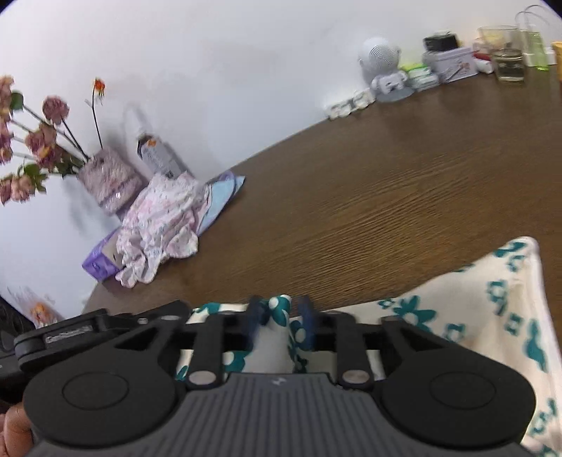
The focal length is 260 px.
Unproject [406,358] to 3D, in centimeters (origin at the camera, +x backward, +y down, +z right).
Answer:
(-6.0, 3.3, 3.4)

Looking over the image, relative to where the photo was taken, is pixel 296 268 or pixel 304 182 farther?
pixel 304 182

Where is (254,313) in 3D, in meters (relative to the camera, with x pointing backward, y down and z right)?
(-0.104, 0.031, -0.011)

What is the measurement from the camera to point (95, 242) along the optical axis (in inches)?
31.91

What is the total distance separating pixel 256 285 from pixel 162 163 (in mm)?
436

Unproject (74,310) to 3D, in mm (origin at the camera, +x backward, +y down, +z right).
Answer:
(-1182, 438, -1242)

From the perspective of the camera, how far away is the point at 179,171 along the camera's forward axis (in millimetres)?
584

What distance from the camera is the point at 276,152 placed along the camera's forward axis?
0.52 meters

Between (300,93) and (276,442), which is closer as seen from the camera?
(276,442)

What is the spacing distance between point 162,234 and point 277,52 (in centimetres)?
42.3

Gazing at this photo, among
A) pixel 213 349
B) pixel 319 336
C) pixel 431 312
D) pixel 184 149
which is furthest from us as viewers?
pixel 184 149

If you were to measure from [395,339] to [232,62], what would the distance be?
57.8 centimetres

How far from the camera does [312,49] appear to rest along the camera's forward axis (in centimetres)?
43.9

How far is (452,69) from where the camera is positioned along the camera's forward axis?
357 mm

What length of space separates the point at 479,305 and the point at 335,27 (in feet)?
1.81

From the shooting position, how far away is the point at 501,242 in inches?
5.63

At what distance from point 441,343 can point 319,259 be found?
173mm

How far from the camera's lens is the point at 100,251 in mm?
477

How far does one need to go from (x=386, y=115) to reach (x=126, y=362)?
475 mm

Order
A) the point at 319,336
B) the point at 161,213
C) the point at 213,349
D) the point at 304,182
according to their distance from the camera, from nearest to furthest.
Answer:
the point at 213,349 → the point at 319,336 → the point at 304,182 → the point at 161,213

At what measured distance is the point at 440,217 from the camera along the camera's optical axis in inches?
7.63

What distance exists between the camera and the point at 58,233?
798 mm

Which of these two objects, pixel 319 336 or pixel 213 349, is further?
pixel 319 336
